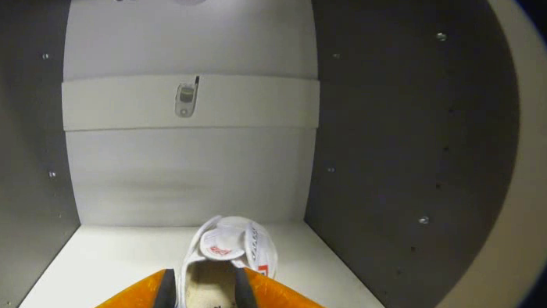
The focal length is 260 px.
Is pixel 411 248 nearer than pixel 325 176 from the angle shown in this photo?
Yes

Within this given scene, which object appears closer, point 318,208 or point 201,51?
point 201,51

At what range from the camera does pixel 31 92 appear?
0.166 meters

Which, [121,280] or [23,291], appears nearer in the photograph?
[23,291]

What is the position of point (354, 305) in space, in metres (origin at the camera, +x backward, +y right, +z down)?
(-0.203, 0.092, 0.164)

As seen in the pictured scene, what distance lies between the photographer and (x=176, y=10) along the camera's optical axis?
266mm

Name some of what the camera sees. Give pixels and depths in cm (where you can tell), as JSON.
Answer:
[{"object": "back wall", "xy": [190, 177], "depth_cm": 32.2}, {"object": "cabinet floor", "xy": [88, 272], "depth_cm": 19.1}, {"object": "white shoe", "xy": [214, 295]}]

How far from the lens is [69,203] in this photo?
0.255m

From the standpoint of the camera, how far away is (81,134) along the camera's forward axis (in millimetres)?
257

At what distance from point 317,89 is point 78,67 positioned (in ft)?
1.055

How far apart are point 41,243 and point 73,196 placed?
0.358 ft

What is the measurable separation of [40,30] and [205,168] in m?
0.292

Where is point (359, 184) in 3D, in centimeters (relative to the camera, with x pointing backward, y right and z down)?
(-27.2, 9.7, 3.7)

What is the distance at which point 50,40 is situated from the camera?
0.185 meters

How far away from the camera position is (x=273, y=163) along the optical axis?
35.5cm

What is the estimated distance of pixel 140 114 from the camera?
0.279m

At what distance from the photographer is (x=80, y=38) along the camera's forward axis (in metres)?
0.229

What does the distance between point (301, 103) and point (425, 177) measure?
8.19 inches
